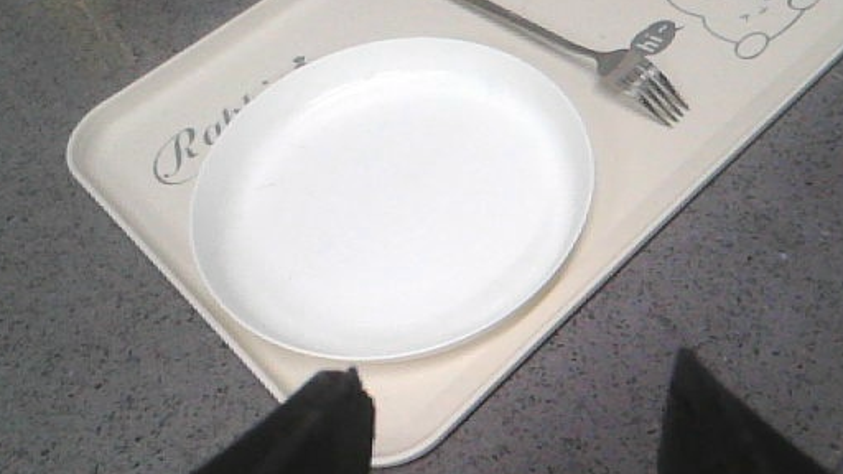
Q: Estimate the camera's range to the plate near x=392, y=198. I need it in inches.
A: 15.0 inches.
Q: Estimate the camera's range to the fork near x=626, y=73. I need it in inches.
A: 15.6 inches.
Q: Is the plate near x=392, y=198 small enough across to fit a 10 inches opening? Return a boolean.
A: True
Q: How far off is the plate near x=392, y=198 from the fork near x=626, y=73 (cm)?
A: 13.0 centimeters.
